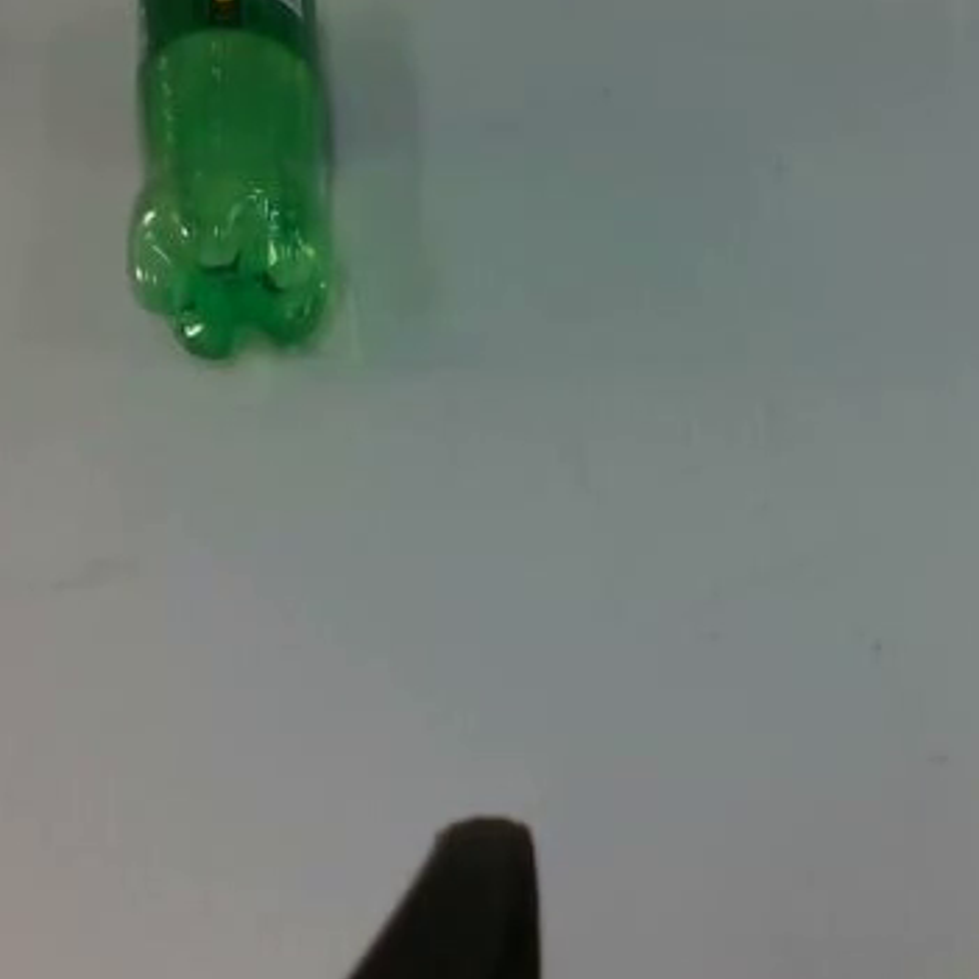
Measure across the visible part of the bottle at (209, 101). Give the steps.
True size ≈ 6.0 cm
Endpoints: (140, 101), (324, 101)
Size in pixels = 324 - 140 = 184 px
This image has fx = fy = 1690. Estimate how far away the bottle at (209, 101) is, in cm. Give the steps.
Distance = focal length · true size / size in pixels = 1690 · 6.0 / 184 = 55.1 cm
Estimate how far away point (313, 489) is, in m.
0.512
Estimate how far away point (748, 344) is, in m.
0.543
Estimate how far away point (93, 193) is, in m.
0.602
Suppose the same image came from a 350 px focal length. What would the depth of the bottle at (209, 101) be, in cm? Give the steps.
Distance = focal length · true size / size in pixels = 350 · 6.0 / 184 = 11.4 cm
